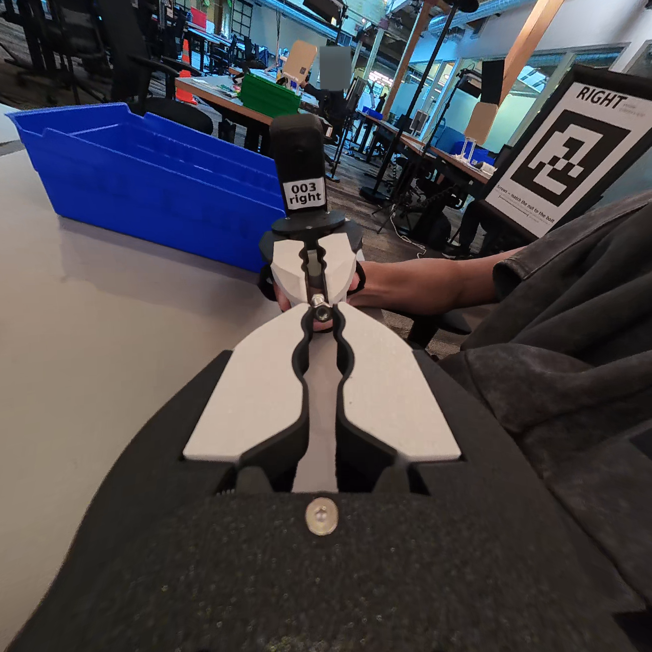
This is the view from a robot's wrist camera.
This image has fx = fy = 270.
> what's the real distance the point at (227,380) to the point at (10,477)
They're about 7.5 in apart.
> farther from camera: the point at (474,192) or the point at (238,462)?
The more distant is the point at (474,192).
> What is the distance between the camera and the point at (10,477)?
Close to 6.4 in.
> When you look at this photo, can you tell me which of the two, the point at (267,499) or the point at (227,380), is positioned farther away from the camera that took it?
That would be the point at (227,380).
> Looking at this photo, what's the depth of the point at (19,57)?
Maybe 108.6 in.
